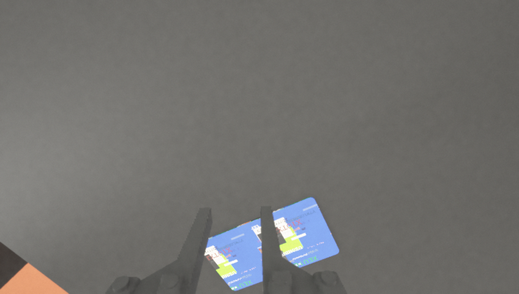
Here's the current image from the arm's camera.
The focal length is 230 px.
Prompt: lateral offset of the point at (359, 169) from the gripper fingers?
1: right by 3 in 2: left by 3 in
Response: 1: right by 3 in

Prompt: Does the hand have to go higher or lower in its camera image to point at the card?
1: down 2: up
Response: 1: down

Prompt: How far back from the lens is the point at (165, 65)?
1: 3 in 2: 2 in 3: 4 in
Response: 3: 4 in

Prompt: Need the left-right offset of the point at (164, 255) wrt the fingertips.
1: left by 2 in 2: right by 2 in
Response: 1: left by 2 in

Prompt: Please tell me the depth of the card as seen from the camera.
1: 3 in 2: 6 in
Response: 2: 6 in

